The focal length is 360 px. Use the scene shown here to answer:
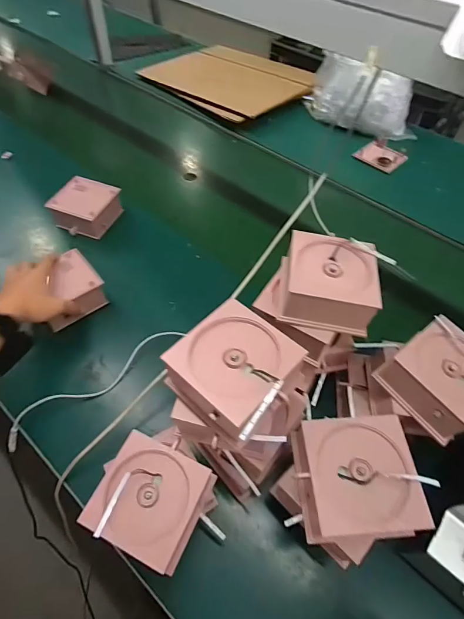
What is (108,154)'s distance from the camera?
127.1 cm

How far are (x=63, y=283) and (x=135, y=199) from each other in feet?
2.875

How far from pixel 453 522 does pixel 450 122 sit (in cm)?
125.6

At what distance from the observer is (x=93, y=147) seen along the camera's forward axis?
123.8 cm

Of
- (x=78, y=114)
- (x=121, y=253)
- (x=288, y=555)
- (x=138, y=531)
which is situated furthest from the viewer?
(x=78, y=114)

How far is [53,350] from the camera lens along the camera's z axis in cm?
62.5

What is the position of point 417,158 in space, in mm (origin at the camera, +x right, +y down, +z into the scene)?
(481, -391, 926)

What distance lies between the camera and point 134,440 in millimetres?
410

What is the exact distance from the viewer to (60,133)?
1168mm

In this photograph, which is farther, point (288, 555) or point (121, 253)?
point (121, 253)

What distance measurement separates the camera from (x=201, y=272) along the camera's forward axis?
76.0 centimetres

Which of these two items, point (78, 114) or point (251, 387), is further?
point (78, 114)

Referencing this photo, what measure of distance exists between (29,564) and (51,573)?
0.058 meters

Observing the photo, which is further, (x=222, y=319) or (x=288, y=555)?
(x=288, y=555)

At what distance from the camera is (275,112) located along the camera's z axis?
1.029m

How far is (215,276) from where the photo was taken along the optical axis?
2.535ft

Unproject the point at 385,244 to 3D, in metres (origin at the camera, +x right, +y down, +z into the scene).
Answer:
(0.414, -0.177, 0.962)

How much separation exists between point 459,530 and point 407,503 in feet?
0.383

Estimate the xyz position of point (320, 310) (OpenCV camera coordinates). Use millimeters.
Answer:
(105, 2, 426)

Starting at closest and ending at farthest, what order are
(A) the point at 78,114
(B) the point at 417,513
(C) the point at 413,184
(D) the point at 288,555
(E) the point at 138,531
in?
1. (B) the point at 417,513
2. (E) the point at 138,531
3. (D) the point at 288,555
4. (C) the point at 413,184
5. (A) the point at 78,114

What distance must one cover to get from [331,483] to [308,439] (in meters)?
0.044

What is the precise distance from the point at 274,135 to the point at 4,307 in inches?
33.12

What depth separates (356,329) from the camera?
0.426 meters
